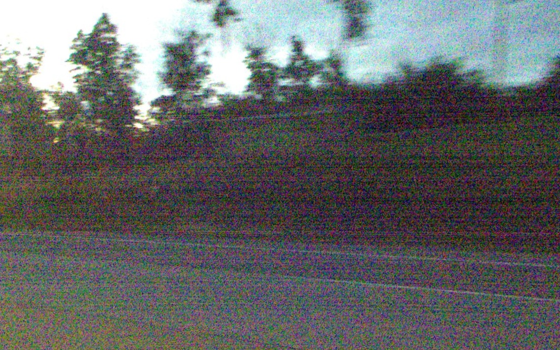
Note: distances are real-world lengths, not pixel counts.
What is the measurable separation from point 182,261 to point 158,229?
893 cm

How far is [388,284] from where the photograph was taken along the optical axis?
28.4ft

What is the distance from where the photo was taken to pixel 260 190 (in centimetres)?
2198

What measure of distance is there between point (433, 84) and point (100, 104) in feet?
157

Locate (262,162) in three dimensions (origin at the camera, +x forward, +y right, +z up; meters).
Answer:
(23.94, -0.84, 0.57)

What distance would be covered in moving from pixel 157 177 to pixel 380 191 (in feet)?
38.3

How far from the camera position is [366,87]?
55.3 meters

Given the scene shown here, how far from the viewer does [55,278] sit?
27.9ft

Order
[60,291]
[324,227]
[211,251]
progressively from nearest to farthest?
[60,291] < [211,251] < [324,227]

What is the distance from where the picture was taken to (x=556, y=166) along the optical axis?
18679mm

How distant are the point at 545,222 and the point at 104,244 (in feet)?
43.1

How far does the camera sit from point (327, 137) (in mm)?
23339

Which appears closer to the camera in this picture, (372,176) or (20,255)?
(20,255)

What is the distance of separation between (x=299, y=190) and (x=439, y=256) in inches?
358

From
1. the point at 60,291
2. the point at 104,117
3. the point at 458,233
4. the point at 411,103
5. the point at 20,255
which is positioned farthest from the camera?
the point at 104,117

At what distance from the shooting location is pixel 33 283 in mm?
8092

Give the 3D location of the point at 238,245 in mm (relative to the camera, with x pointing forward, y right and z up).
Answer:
(14656, -1196, -1921)

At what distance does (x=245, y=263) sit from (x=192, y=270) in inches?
57.5

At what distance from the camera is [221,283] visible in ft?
27.3

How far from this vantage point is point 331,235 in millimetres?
18010

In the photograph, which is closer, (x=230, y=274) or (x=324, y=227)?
(x=230, y=274)

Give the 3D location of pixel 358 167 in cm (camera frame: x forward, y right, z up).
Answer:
(2148, 314, 28)

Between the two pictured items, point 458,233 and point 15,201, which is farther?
point 15,201
